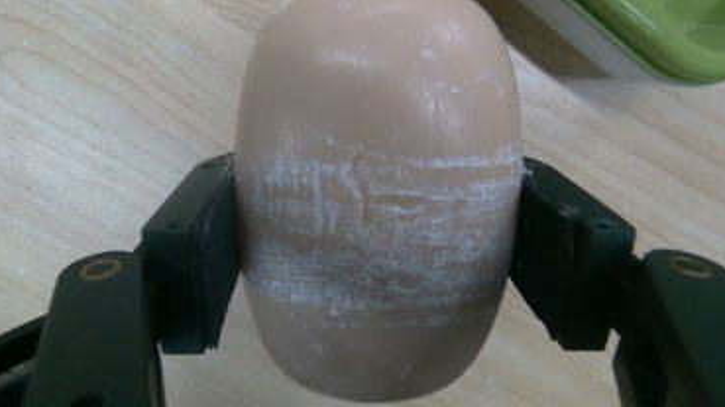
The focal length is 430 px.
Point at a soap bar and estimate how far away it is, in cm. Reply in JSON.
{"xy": [378, 166], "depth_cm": 7.1}
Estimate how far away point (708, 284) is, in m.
0.06
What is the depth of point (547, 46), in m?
0.13
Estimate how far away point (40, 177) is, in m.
0.14
